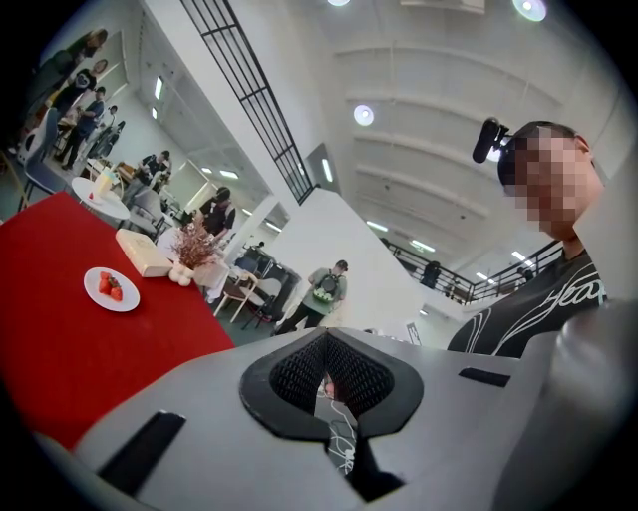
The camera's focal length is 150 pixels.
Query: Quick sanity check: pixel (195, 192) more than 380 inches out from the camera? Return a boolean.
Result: false
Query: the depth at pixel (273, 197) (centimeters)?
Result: 366.0 centimeters
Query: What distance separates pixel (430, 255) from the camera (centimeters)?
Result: 519.0 centimeters
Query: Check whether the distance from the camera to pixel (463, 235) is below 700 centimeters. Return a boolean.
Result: true
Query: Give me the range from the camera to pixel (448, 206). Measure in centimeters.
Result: 365.0 centimeters
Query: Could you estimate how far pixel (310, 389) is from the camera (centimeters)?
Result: 7.9 centimeters
